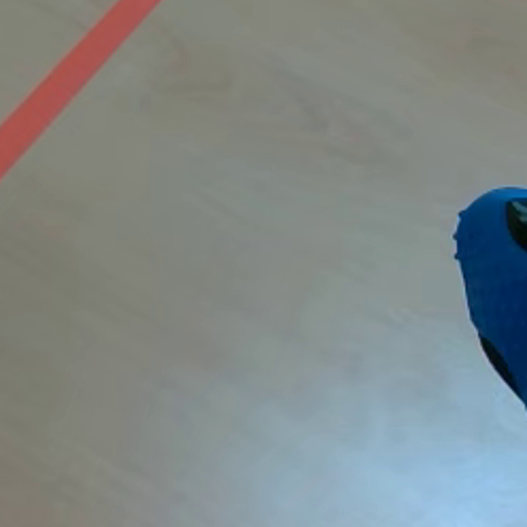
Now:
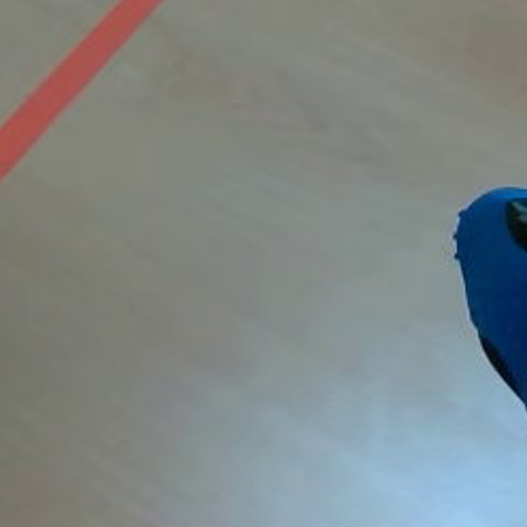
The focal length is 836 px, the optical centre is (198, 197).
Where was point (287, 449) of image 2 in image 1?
[285, 448]
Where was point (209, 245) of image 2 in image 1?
[207, 244]
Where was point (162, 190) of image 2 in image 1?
[161, 189]
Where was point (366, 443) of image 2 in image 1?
[364, 442]
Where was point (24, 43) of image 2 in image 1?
[23, 43]
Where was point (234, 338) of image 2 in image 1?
[232, 338]
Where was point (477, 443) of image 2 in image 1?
[475, 442]
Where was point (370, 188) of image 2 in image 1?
[369, 187]
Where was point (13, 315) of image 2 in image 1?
[12, 314]
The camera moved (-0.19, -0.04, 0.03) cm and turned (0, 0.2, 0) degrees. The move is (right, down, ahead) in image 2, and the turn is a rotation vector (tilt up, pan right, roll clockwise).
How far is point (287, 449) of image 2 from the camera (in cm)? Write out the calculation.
Same point in image 1: (285, 448)
Lens distortion: small
With the camera's turn undone = (285, 448) rotated by (0, -0.2, 0) degrees = (282, 448)
Shift in x = 282 - 287 = -5 px, too small to triangulate
Estimated depth ~ 32.4 cm
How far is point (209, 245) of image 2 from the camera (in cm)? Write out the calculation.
Same point in image 1: (207, 244)
Lens distortion: small
With the camera's turn undone = (207, 244) rotated by (0, -0.2, 0) degrees = (204, 244)
Shift in x = 204 - 209 = -5 px, too small to triangulate
Estimated depth ~ 37.8 cm
